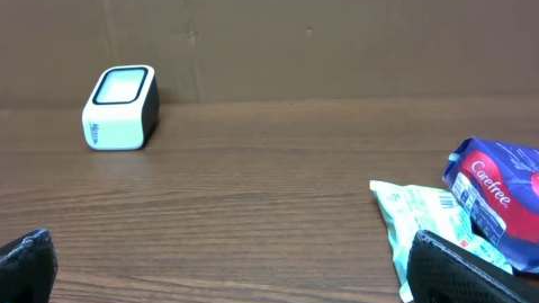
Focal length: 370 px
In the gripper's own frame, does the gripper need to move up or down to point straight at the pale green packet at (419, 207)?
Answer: down
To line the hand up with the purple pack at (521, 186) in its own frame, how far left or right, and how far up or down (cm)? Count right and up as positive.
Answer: (+21.1, -8.5)
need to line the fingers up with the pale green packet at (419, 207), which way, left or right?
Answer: right
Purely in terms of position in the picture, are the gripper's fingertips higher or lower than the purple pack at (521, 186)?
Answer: lower
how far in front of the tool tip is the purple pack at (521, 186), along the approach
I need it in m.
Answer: 0.147
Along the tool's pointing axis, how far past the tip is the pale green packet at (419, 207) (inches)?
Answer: 7.5
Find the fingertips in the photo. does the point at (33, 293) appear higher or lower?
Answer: lower
